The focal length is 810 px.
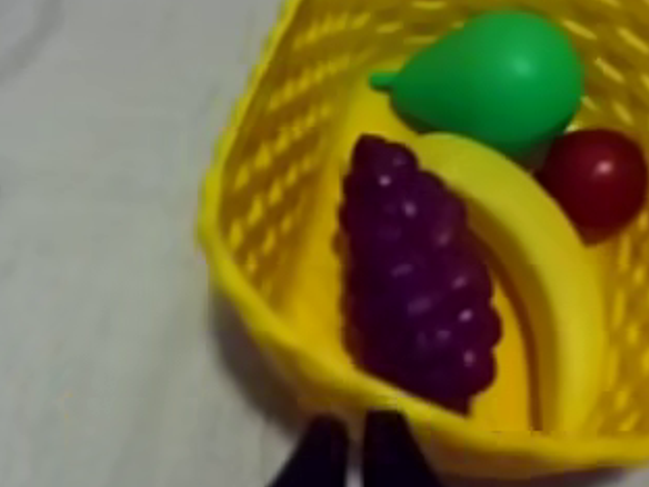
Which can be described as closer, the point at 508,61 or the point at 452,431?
the point at 452,431

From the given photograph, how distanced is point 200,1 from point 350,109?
0.098 metres

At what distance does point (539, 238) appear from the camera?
0.980 ft

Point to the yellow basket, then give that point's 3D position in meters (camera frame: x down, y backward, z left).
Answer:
(271,261), at (0.006, -0.274, 0.018)

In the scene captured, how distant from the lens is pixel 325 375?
0.643ft

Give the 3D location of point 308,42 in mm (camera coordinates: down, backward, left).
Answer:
(-72, -283, 6)

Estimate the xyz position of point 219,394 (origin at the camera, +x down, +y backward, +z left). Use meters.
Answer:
(0.056, -0.296, 0.039)

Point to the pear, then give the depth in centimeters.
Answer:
[494, 75], 31.3 centimeters

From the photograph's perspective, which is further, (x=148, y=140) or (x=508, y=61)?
(x=148, y=140)

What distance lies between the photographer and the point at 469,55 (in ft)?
1.046

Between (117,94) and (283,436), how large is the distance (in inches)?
6.63

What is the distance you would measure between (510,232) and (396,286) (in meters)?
0.057

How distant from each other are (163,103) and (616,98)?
20.4 cm

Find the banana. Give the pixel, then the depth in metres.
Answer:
[533, 292], 0.299 metres

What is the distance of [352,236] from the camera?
29.5 centimetres

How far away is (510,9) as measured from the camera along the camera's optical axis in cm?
34.0

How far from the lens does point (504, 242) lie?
307mm

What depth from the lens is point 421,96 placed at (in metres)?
0.337

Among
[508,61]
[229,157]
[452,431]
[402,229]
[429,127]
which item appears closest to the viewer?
[452,431]

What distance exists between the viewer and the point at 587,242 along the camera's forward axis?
1.083ft
